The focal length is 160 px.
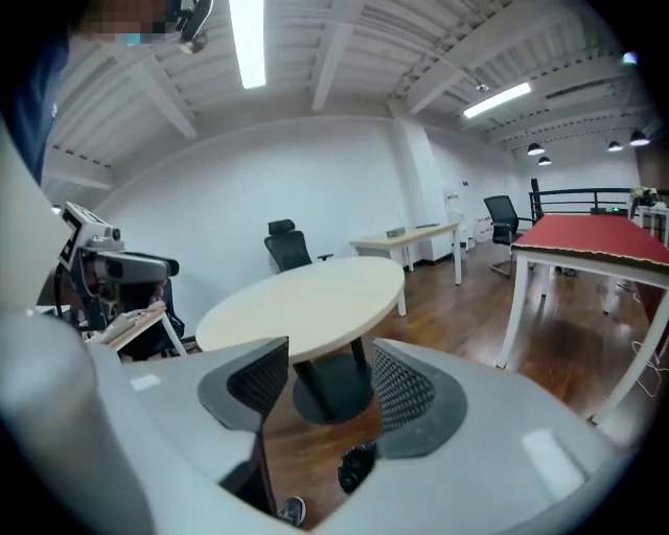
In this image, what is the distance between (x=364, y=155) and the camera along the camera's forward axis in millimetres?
1886

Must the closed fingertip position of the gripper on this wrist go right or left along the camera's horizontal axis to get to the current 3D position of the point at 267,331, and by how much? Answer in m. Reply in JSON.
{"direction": "left", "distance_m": 0.179}

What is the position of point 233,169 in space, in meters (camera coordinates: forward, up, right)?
(1.519, 1.106, -1.184)

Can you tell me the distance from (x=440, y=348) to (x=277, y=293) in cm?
106.2

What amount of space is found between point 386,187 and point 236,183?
1.934 meters

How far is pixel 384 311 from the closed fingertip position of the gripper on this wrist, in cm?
30.0

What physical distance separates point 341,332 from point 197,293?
2.183 metres

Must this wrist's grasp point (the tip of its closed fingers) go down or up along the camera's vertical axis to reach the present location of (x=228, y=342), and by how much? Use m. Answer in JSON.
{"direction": "down", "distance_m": 0.175}

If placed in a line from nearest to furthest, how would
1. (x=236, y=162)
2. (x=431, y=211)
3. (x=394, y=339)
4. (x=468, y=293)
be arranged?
(x=394, y=339), (x=468, y=293), (x=236, y=162), (x=431, y=211)

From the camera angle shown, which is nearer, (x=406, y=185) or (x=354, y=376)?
(x=354, y=376)

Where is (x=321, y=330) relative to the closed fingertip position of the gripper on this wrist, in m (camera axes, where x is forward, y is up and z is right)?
(0.240, -0.102, -0.022)

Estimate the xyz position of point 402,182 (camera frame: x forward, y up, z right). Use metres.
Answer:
(2.093, 1.208, 1.027)

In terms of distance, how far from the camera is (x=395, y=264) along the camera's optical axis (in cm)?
65.6

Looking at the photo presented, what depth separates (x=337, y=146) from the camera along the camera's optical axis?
178.0 centimetres

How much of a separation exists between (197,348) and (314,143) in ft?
9.801

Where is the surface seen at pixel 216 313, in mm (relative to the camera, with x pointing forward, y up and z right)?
(606, -232, -534)

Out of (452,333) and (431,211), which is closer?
(452,333)

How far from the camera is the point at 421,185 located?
192.3 centimetres

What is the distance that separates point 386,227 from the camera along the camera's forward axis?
212.4 centimetres

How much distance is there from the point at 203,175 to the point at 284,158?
102.5cm

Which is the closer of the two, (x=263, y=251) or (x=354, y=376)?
(x=354, y=376)

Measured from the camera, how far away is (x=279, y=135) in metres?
1.579

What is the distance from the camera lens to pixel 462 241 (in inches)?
87.28

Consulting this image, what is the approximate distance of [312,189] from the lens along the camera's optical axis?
1.800 m

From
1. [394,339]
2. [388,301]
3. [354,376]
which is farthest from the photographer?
[394,339]

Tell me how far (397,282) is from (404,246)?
0.824 metres

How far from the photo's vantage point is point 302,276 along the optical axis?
908mm
